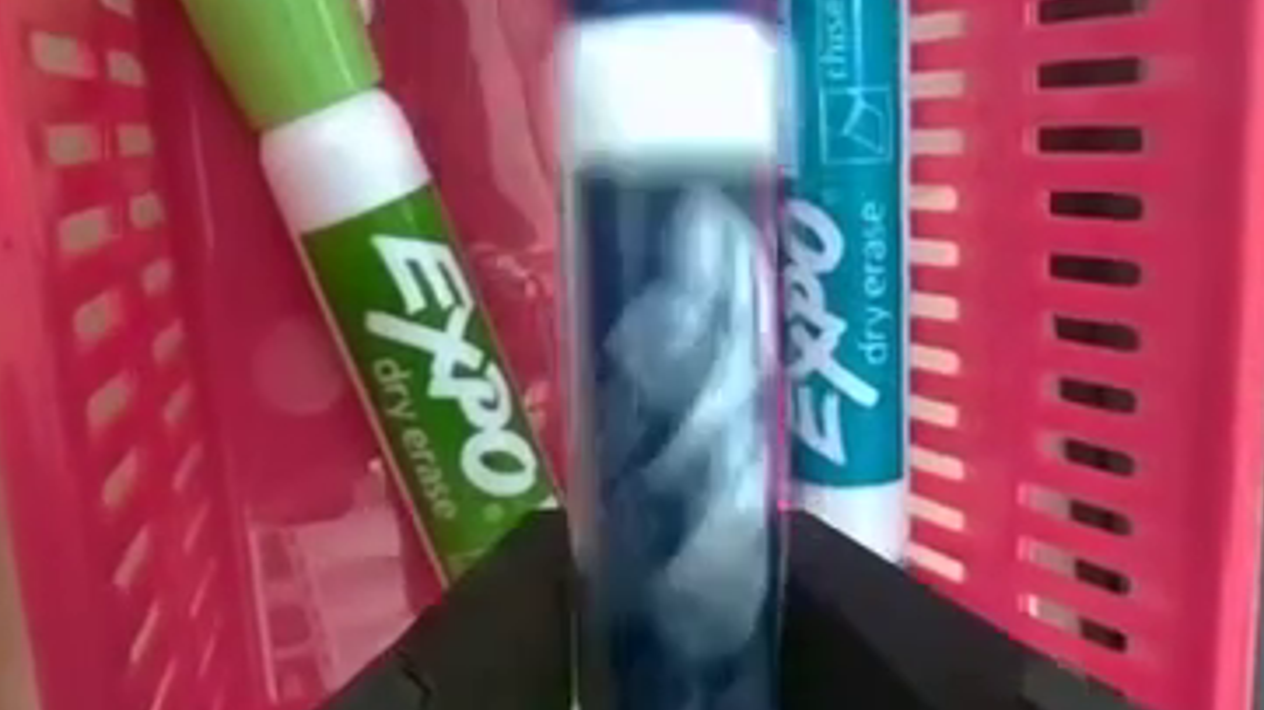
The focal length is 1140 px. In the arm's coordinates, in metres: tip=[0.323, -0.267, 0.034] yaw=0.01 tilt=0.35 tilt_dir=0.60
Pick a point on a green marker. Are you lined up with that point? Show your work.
Green marker: pixel (351, 208)
Where the gripper would land: (572, 468)
Offset right in the picture ~ -0.026 m
Offset up in the picture ~ 0.031 m
Picture right, in the arm's axes = (cos(yaw), sin(yaw)) = (cos(0.01), sin(0.01)) = (1.000, 0.010)
Picture up, in the arm's axes = (-sin(yaw), cos(yaw)) = (-0.010, 1.000)
Move = offset right * picture right + offset up * picture up = -0.026 * (1.000, 0.010) + 0.031 * (-0.010, 1.000) = (-0.026, 0.031) m
New position = tip + move = (0.323, -0.267) + (-0.026, 0.031) = (0.297, -0.236) m
Distance to move = sqrt((-0.026)**2 + 0.031**2) = 0.040 m
Lined up (within 0.02 m)? 0.040 >= 0.02, so no
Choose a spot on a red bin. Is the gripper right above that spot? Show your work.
Red bin: pixel (1153, 243)
Where the gripper would land: (572, 468)
Offset right in the picture ~ 0.053 m
Offset up in the picture ~ 0.028 m
Picture right, in the arm's axes = (cos(yaw), sin(yaw)) = (cos(0.01), sin(0.01)) = (1.000, 0.010)
Picture up, in the arm's axes = (-sin(yaw), cos(yaw)) = (-0.010, 1.000)
Move = offset right * picture right + offset up * picture up = 0.053 * (1.000, 0.010) + 0.028 * (-0.010, 1.000) = (0.053, 0.029) m
New position = tip + move = (0.323, -0.267) + (0.053, 0.029) = (0.376, -0.238) m
Distance to move = sqrt(0.053**2 + 0.029**2) = 0.060 m
Lined up (within 0.02 m)? 0.060 >= 0.02, so no
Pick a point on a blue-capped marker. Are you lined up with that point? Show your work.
Blue-capped marker: pixel (667, 208)
Where the gripper would land: (572, 468)
Offset right in the picture ~ -0.013 m (measured parallel to the ground, though from here the point appears right of the landing spot)
Offset up in the picture ~ 0.033 m
Picture right, in the arm's axes = (cos(yaw), sin(yaw)) = (cos(0.01), sin(0.01)) = (1.000, 0.010)
Picture up, in the arm's axes = (-sin(yaw), cos(yaw)) = (-0.010, 1.000)
Move = offset right * picture right + offset up * picture up = -0.013 * (1.000, 0.010) + 0.033 * (-0.010, 1.000) = (-0.013, 0.033) m
New position = tip + move = (0.323, -0.267) + (-0.013, 0.033) = (0.310, -0.234) m
Distance to move = sqrt((-0.013)**2 + 0.033**2) = 0.035 m
Lined up (within 0.02 m)? 0.035 >= 0.02, so no
